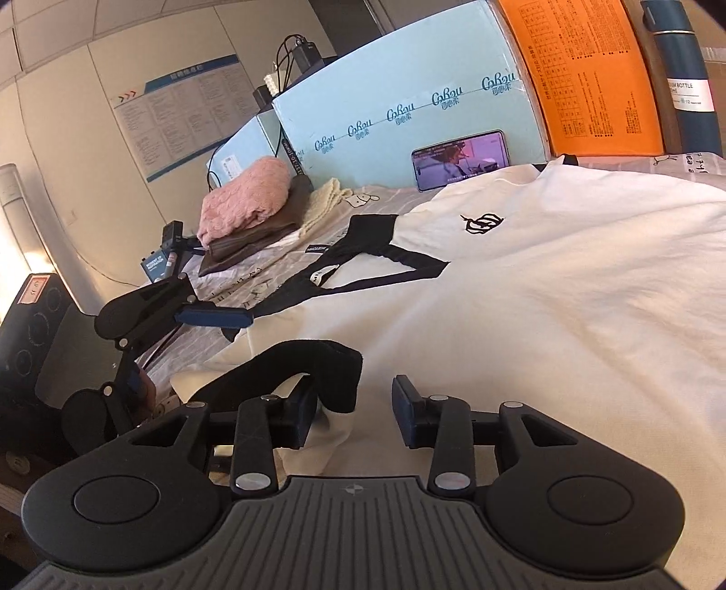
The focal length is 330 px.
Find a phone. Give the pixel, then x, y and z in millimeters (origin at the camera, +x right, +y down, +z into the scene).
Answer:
(458, 159), at (167, -223, 480)

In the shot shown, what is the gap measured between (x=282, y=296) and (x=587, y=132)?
19.66 inches

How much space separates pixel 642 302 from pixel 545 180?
0.195m

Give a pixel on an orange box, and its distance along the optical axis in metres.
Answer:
(590, 76), 0.315 metres

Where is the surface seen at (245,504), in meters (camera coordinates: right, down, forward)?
(-0.019, 0.036, 0.050)

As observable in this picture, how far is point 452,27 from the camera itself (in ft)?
1.191

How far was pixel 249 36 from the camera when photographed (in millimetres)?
2258

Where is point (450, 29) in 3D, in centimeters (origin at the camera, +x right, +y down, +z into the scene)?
(14.5, -40.3, 36.6)

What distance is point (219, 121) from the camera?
227.3cm

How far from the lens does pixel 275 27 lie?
2.388 meters

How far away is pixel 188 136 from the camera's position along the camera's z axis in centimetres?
214.3

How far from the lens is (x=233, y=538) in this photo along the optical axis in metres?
0.042

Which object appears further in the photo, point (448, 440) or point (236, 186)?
point (236, 186)

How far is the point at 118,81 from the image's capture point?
65.89 inches

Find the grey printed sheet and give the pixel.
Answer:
(386,194)

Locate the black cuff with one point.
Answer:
(317, 363)

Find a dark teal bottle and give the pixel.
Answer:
(681,68)

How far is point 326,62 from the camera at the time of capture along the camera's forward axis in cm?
54.1

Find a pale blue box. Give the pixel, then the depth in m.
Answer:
(408, 91), 0.467 m

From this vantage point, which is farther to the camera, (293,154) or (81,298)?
(81,298)

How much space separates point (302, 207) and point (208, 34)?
2791mm

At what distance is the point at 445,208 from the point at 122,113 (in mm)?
2598

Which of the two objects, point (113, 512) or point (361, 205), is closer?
point (113, 512)
